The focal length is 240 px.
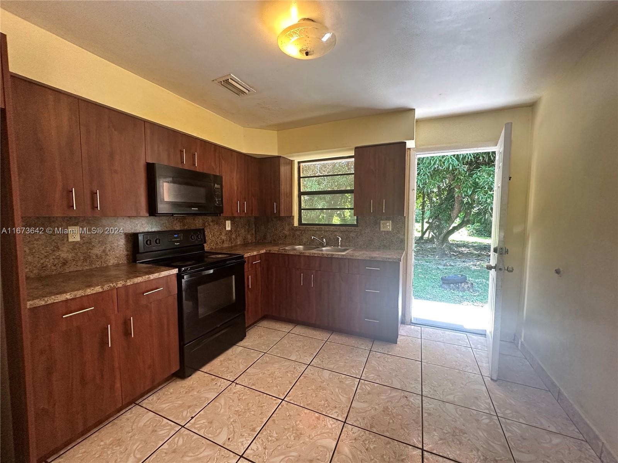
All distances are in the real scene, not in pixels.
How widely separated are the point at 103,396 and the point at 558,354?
3.12m

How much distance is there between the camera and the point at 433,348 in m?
2.39

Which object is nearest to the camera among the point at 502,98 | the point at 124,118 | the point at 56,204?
the point at 56,204

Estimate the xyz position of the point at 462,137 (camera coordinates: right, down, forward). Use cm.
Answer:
(169, -104, 262)

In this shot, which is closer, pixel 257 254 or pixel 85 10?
pixel 85 10

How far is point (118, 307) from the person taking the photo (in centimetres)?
154

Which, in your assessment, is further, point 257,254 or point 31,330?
point 257,254

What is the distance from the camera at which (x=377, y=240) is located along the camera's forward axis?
3.00 m

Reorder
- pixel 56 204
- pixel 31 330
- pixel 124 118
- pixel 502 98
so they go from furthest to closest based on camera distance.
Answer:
1. pixel 502 98
2. pixel 124 118
3. pixel 56 204
4. pixel 31 330

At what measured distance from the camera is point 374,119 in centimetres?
263

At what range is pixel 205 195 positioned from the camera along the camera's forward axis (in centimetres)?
248

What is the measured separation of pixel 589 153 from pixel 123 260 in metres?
3.53

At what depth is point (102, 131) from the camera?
171cm

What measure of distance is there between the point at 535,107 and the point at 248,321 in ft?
12.1

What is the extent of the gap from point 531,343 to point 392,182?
1.97 m

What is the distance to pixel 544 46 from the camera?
1523 millimetres

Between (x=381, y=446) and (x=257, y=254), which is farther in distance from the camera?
(x=257, y=254)

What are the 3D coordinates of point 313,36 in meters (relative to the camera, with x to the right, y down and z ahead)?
(0.03, -1.07, 1.30)

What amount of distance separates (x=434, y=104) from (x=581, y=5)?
1155mm

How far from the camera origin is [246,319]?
2711 mm

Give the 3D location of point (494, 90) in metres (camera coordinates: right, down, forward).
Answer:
(1.62, -1.23, 2.09)

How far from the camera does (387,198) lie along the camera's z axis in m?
2.70

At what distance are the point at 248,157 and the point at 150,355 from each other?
7.90 ft
